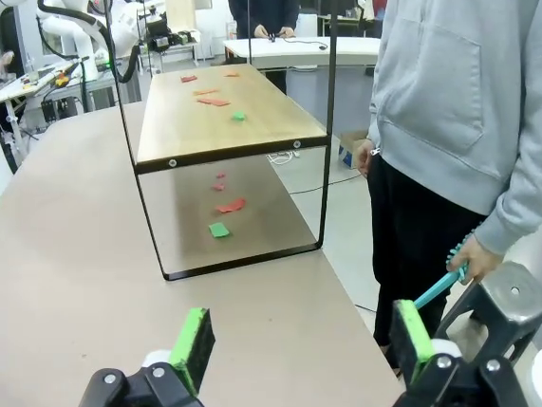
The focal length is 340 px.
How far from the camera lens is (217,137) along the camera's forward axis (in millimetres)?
360

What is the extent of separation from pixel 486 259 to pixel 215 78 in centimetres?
57.6

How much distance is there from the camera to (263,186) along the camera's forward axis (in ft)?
1.912

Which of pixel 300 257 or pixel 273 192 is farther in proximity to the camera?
pixel 273 192

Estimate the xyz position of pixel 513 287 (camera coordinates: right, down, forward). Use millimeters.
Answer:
(770, 267, 873)

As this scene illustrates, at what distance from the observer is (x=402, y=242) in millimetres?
668

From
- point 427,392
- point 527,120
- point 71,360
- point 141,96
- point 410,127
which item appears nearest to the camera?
point 427,392

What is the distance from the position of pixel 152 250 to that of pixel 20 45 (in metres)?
6.148

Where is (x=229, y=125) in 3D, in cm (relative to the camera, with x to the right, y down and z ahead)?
(-4.8, -9.0, 38.7)

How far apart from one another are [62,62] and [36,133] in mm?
971

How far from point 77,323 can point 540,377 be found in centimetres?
54.0

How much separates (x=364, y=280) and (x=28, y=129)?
8.289 ft

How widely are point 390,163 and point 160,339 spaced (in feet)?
1.625

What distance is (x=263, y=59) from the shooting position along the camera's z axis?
172.1 centimetres

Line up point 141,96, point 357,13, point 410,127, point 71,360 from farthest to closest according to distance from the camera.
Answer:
point 357,13
point 141,96
point 410,127
point 71,360

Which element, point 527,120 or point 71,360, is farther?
point 527,120

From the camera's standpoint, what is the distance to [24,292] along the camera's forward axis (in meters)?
0.378

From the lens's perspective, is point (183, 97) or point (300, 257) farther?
point (183, 97)

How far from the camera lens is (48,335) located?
32.7cm

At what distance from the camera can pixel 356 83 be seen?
2.831 metres

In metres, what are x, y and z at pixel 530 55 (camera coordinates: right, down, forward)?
(0.368, -0.214, 0.354)

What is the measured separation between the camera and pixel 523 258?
1.609 m

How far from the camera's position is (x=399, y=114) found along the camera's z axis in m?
0.555
